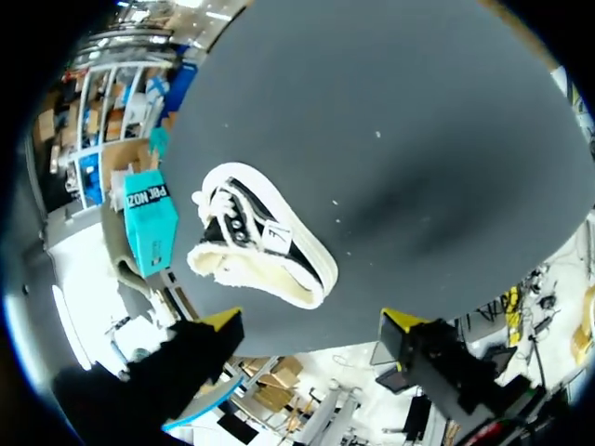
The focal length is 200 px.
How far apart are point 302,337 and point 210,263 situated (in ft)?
0.779

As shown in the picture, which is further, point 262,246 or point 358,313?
point 358,313

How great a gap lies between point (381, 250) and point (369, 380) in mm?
1870

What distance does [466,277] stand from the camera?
0.564ft

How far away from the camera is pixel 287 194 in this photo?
10.36 inches

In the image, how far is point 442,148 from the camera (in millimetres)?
149

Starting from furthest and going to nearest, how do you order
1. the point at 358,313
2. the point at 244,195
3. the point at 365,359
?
the point at 365,359, the point at 358,313, the point at 244,195

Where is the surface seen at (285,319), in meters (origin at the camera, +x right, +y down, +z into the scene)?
(-0.047, 0.159, 0.356)

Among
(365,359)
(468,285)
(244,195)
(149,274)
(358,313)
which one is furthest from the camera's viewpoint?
(365,359)

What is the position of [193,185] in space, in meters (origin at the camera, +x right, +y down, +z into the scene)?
(-0.272, -0.123, 0.387)

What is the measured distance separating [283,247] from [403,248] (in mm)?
140

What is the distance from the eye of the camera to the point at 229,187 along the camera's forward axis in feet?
0.804

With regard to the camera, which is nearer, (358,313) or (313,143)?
(313,143)

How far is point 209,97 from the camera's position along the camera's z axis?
0.286 meters

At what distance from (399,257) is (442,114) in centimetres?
17.1

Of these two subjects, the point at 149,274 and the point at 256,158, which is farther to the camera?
the point at 149,274

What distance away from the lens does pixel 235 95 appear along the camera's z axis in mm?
253

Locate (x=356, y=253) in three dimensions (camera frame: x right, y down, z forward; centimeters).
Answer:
(5.8, 1.9, 23.8)

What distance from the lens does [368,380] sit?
1434 mm

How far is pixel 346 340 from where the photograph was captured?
0.297m

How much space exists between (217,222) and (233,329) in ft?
0.534

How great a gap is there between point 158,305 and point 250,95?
1787 mm

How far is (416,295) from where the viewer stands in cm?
21.2
